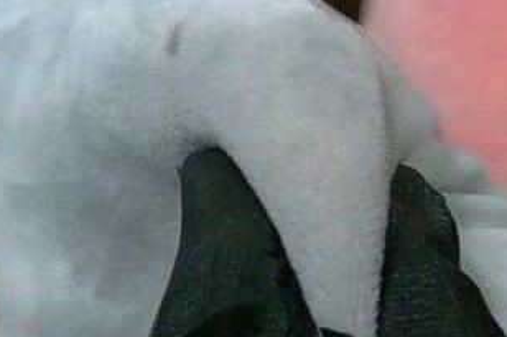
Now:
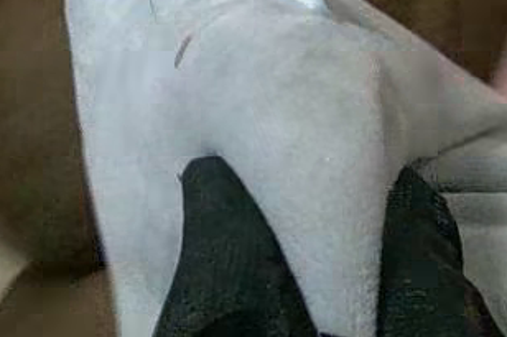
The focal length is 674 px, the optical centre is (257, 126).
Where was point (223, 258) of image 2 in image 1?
on the gripper
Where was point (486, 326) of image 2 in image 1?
on the gripper
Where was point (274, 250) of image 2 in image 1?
on the gripper
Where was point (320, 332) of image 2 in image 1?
on the gripper
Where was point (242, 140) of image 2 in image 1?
moved
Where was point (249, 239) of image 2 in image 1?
on the gripper
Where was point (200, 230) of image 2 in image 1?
on the gripper
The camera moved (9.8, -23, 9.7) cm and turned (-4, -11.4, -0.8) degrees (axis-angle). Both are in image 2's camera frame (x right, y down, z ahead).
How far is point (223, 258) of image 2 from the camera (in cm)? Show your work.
Same point in image 1: it moves with the camera, so can't triangulate
Depth by eye ~ 6.3 cm
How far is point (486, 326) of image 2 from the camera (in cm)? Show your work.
Same point in image 1: it moves with the camera, so can't triangulate
Depth by eye ~ 6.1 cm
